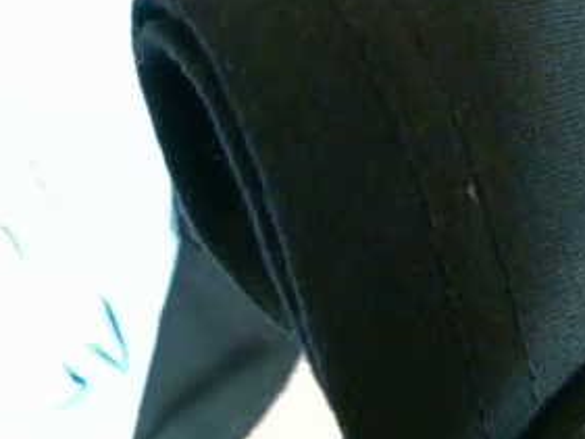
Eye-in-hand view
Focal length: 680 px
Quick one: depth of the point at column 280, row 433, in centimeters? about 28.7 centimeters
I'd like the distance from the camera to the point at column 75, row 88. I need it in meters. about 0.231 meters
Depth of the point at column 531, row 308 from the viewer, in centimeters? about 7.3 centimeters
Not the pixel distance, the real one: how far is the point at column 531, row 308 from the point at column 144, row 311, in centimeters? about 21.0 centimeters
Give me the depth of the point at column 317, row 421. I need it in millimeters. about 282 millimeters
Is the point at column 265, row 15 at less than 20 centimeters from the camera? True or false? true
